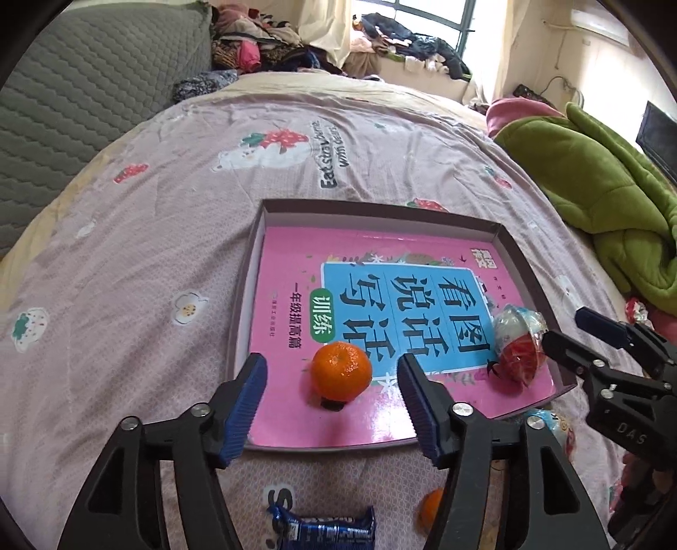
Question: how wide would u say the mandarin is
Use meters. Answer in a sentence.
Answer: It's about 0.042 m across.

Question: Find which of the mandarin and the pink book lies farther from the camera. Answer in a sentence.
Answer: That would be the pink book.

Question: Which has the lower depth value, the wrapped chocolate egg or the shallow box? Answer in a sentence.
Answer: The wrapped chocolate egg is closer to the camera.

